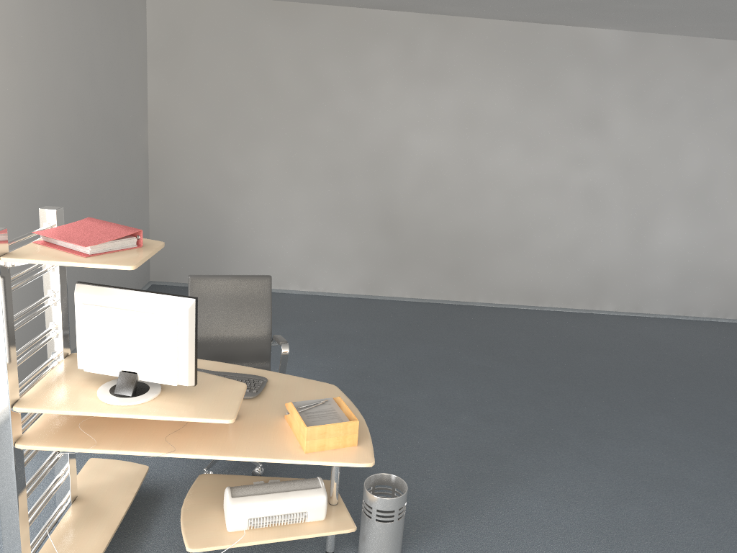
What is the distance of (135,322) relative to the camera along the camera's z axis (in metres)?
2.52

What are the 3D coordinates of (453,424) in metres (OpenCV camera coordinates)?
(0.59, 1.02, 4.42)

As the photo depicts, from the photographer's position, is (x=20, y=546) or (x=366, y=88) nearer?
(x=20, y=546)

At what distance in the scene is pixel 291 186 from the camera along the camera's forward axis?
6770 millimetres

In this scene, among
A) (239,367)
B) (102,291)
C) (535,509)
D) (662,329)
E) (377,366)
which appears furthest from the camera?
(662,329)

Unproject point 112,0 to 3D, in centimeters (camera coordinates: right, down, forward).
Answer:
(-216, -233, 539)

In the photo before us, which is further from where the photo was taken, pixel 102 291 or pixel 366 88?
pixel 366 88

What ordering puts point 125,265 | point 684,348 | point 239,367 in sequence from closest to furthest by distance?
point 125,265
point 239,367
point 684,348

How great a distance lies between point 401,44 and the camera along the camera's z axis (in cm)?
642

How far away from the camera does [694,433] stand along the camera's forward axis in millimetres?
4574

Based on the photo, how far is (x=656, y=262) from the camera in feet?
23.3

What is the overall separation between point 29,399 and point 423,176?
195 inches

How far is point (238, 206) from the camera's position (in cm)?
681

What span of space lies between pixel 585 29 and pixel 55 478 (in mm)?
6085

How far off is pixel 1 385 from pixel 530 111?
18.5 ft

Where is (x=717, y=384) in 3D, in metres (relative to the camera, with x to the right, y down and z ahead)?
(3.00, 0.92, 5.48)

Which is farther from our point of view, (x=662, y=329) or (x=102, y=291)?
(x=662, y=329)

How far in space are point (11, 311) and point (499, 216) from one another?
5.36 m

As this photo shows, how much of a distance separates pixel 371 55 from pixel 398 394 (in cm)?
353

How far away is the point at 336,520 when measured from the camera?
9.42ft

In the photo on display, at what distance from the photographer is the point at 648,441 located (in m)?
4.39

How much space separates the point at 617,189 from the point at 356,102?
9.67 ft

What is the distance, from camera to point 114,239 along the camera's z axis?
243cm
